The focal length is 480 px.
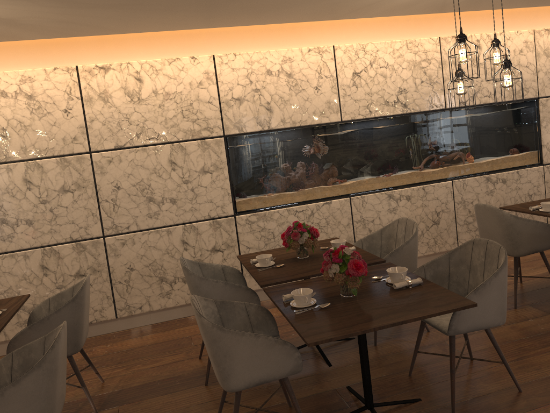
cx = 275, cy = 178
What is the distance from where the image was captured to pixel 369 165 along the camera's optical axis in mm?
5087

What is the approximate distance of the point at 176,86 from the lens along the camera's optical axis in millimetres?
4513

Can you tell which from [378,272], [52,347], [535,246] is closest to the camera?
[52,347]

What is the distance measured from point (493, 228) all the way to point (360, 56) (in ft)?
7.10

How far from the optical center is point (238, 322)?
9.24ft

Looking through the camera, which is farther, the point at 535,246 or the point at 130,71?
the point at 130,71

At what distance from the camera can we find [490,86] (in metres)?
5.38

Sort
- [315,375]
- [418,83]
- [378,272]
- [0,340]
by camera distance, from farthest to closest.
[418,83], [0,340], [315,375], [378,272]

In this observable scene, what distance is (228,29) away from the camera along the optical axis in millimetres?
4636

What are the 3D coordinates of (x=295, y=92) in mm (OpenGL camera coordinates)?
(204, 869, -4813)

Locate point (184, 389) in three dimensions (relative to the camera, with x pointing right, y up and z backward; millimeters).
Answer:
(-628, -1462, -3301)

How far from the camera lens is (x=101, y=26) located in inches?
144

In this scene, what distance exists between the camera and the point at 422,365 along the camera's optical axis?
323cm

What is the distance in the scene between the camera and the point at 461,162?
5371 mm

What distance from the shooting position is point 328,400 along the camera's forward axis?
2.95m

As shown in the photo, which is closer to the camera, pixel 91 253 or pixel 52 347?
pixel 52 347

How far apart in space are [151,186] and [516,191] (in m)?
4.14

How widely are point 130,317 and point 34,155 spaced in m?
1.74

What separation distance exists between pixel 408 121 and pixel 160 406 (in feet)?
12.1

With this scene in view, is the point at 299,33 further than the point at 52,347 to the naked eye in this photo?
Yes

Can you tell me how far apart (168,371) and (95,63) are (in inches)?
108

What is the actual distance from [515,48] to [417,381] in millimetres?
4105

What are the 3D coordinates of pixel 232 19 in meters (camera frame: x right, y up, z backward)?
(-0.35, 1.32, -3.93)
